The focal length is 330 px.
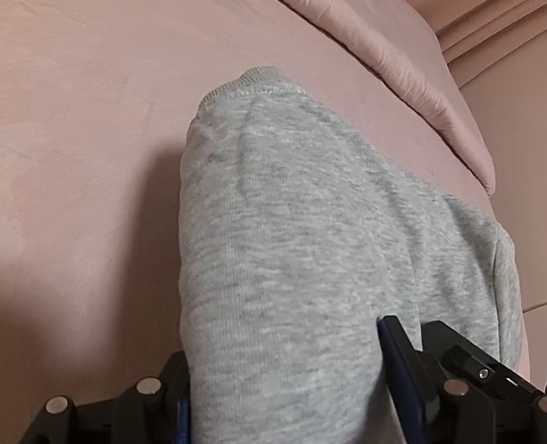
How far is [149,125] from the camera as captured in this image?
0.652ft

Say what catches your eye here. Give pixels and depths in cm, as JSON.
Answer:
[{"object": "bed", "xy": [36, 102], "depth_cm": 15.0}]

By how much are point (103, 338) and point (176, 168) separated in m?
0.112

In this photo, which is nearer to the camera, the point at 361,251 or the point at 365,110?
the point at 361,251

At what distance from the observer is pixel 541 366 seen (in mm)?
869

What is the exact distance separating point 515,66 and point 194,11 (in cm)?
181.1

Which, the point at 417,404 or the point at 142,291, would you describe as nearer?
the point at 417,404

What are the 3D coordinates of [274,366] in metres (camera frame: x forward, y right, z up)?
(0.083, 0.000, -0.038)

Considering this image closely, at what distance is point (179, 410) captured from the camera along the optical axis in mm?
74

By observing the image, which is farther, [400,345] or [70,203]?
[70,203]

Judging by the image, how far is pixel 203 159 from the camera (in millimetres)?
121

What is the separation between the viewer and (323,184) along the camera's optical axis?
0.126 metres

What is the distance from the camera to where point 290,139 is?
132 mm

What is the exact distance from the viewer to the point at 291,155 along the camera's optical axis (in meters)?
0.127

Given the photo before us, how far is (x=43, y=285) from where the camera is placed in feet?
0.402

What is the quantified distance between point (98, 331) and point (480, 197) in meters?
0.949

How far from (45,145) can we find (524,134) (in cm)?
172.4

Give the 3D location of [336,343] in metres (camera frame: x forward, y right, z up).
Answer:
(0.092, 0.018, -0.035)
